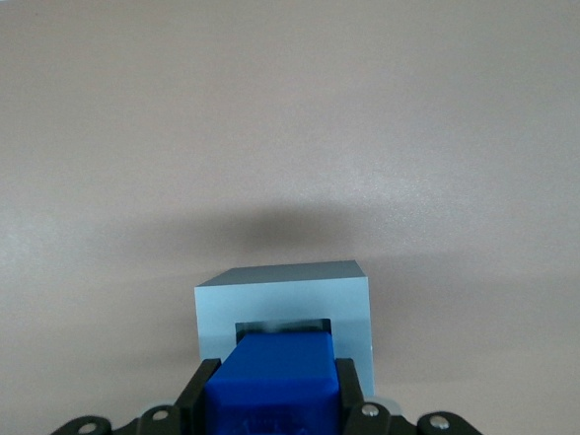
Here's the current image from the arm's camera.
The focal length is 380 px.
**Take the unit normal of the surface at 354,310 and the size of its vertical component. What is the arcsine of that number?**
87 degrees

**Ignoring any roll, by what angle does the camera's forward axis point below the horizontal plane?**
85 degrees

